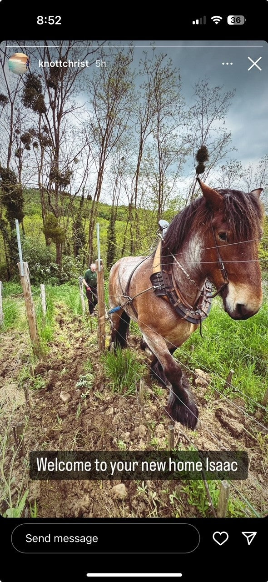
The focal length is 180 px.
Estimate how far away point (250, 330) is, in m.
1.67
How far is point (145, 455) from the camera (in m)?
1.45
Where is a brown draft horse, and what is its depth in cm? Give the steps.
Pixel: (191, 272)
Endpoints: (152, 368), (238, 190)
Span in the image = √((238 - 152)² + (368 - 190)²) = 198 px
True span ≈ 165.6 cm
Depth = focal length × true span / span in the image = 180 × 165.6 / 198 = 150.5 cm
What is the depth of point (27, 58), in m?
1.41
